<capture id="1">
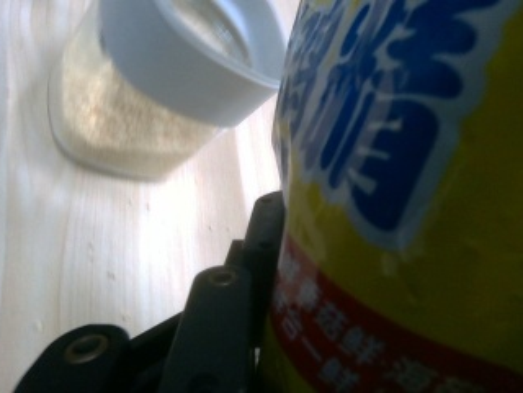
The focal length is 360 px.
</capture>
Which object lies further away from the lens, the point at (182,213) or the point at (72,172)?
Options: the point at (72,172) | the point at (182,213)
the point at (182,213)
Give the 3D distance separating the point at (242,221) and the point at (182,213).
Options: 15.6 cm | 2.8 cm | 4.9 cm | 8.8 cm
4.9 cm
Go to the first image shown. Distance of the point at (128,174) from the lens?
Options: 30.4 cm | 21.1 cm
21.1 cm
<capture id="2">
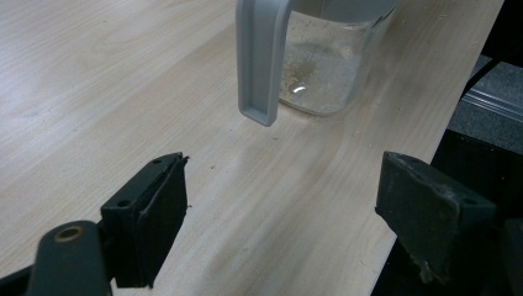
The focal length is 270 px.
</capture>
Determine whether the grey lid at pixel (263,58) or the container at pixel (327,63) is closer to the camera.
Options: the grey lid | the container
the grey lid
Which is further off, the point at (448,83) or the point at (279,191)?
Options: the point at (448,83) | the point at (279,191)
the point at (448,83)
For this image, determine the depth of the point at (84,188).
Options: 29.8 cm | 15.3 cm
15.3 cm
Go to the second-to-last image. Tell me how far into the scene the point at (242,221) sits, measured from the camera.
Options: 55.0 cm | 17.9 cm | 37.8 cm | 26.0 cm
26.0 cm
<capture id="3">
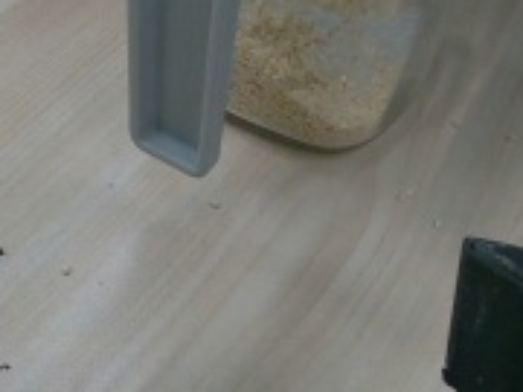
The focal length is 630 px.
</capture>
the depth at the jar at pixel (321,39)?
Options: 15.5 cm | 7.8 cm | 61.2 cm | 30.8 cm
15.5 cm
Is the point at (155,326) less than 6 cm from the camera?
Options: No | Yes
No
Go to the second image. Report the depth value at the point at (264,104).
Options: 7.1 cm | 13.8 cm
13.8 cm
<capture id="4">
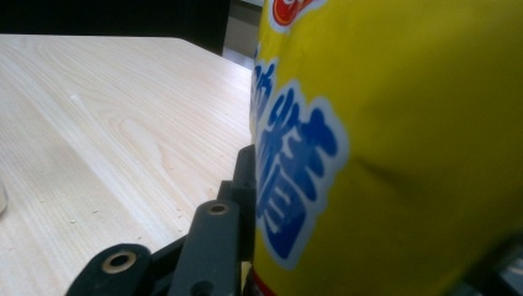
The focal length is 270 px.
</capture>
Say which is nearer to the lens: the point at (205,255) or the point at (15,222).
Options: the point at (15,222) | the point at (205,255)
the point at (205,255)
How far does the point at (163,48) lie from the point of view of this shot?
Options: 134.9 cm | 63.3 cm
63.3 cm
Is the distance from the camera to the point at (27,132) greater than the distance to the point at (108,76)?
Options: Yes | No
No
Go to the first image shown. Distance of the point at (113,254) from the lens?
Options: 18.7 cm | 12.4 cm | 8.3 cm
18.7 cm
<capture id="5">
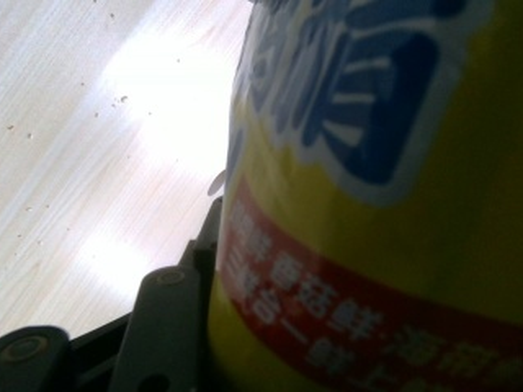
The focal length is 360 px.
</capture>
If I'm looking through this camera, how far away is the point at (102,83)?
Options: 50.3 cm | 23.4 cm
23.4 cm
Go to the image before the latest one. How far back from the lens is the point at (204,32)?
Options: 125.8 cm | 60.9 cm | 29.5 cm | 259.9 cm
125.8 cm
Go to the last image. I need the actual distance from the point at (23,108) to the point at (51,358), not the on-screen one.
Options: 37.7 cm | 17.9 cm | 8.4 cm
17.9 cm
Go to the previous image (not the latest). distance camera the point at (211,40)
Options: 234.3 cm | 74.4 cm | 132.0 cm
132.0 cm
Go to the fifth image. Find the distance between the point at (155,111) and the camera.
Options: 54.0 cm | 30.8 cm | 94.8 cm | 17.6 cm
30.8 cm
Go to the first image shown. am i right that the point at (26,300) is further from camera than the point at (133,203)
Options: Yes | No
No
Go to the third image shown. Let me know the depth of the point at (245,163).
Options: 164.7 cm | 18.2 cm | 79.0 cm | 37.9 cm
18.2 cm
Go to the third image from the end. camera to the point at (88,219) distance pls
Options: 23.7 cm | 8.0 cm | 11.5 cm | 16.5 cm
16.5 cm
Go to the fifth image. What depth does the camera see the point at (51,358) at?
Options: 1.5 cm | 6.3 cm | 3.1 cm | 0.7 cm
6.3 cm
